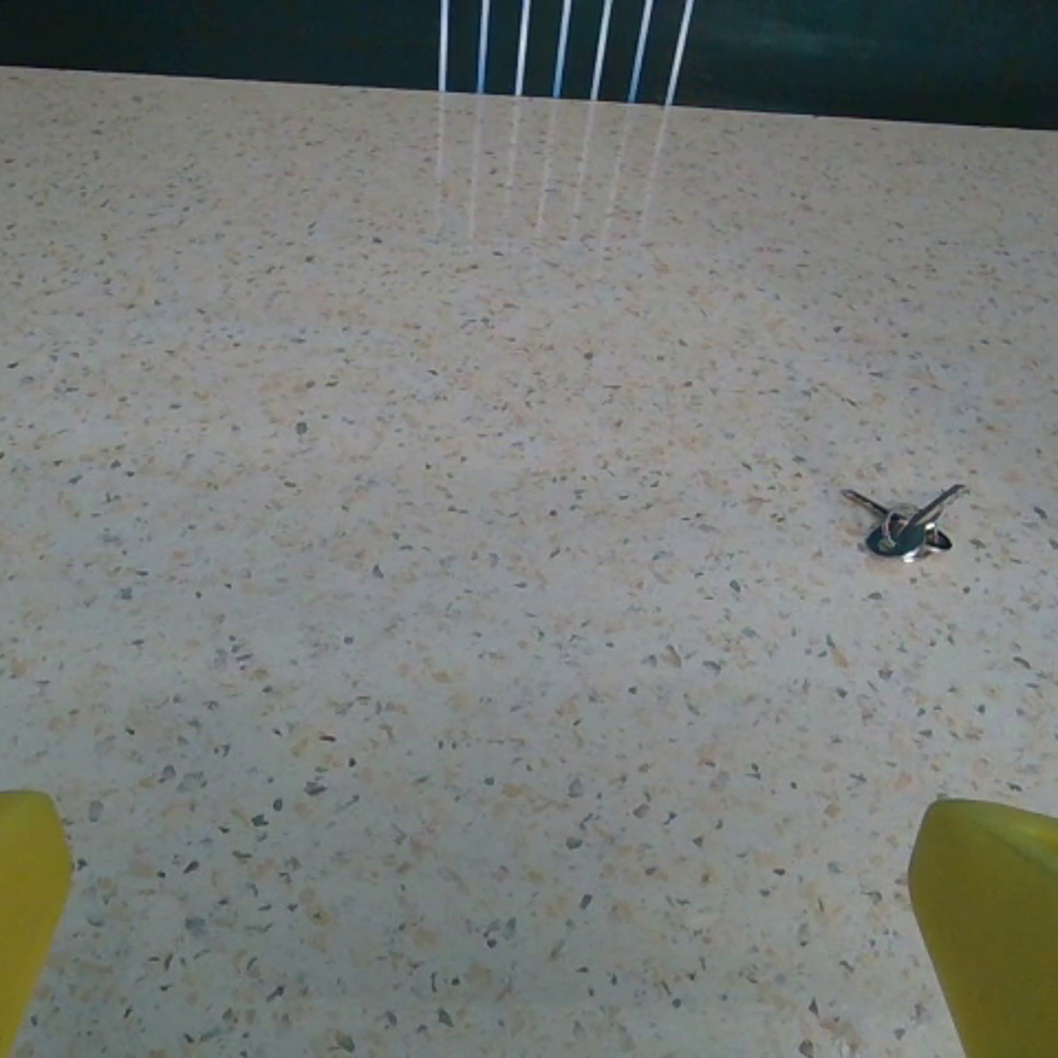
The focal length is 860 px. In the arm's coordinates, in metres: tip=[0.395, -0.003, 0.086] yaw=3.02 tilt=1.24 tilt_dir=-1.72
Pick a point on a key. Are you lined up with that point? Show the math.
Key: at (895, 521)
Spot straight below the gripper: (452, 1026)
Gap right in the image ≈ 0.117 m
Gap up in the image ≈ 0.125 m
Image right, in the arm's axes = (cos(yaw), sin(yaw)) = (cos(3.02), sin(3.02)) = (-0.993, 0.121)
Image up, in the arm's axes = (-sin(yaw), cos(yaw)) = (-0.121, -0.993)
Move = gap right × image right + gap up × image up = 0.117 × (-0.993, 0.121) + 0.125 × (-0.121, -0.993) = (-0.131, -0.110) m
New position = tip + move = (0.395, -0.003) + (-0.131, -0.110) = (0.264, -0.113) m
Length of the move = √((-0.131)² + (-0.110)²) = 0.171 m
Lined up (within 0.02 m)? 0.171 ≥ 0.02, so no
